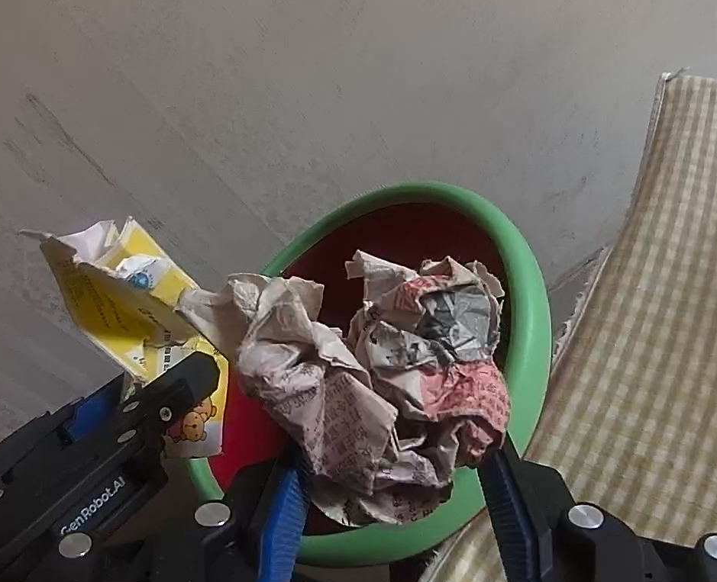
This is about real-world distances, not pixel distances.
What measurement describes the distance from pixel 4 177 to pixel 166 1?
210 millimetres

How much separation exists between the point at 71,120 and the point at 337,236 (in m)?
0.25

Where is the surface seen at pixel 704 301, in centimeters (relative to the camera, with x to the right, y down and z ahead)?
(16.7, 0.3, 18.2)

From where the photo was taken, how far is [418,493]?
10.0cm

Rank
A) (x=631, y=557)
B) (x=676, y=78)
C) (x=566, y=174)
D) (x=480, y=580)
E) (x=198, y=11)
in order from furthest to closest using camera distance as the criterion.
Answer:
(x=566, y=174)
(x=198, y=11)
(x=676, y=78)
(x=480, y=580)
(x=631, y=557)

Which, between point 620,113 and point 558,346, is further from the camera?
point 620,113

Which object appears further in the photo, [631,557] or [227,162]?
[227,162]

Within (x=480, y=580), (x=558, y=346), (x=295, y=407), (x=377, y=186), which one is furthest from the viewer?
(x=377, y=186)

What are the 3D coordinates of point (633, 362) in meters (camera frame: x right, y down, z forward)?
(0.126, 0.032, 0.188)

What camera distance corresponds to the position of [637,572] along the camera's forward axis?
56mm

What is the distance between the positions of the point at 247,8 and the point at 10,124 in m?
0.22

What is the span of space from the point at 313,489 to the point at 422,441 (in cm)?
2.9

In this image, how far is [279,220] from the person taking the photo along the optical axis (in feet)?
1.55

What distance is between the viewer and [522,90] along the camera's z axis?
44.7 cm

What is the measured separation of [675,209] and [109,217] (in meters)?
0.45

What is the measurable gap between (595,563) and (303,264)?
0.982 feet

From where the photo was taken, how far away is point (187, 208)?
426 mm

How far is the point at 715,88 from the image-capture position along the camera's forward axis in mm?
244

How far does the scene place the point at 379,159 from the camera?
1.502 ft

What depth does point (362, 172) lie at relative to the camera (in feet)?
1.52

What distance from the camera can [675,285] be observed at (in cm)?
19.6

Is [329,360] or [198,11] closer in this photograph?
[329,360]

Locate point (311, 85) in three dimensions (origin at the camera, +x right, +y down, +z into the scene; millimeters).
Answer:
(-44, -181, 385)
